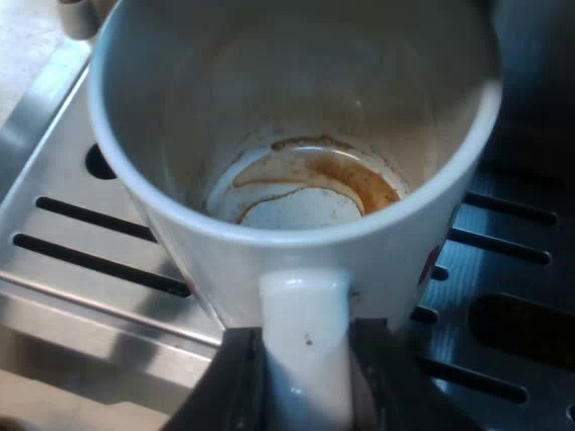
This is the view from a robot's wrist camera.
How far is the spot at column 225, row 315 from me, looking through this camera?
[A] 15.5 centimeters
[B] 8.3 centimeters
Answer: [A] 15.5 centimeters
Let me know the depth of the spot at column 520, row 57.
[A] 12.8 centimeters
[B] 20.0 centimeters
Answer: [B] 20.0 centimeters
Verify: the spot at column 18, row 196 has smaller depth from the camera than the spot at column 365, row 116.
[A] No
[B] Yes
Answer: [A] No
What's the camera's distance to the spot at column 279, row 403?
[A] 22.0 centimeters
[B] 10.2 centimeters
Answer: [B] 10.2 centimeters
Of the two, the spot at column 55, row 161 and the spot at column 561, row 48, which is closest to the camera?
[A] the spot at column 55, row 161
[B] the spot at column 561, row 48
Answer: [B] the spot at column 561, row 48
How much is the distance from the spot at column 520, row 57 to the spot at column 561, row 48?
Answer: 1.2 centimeters
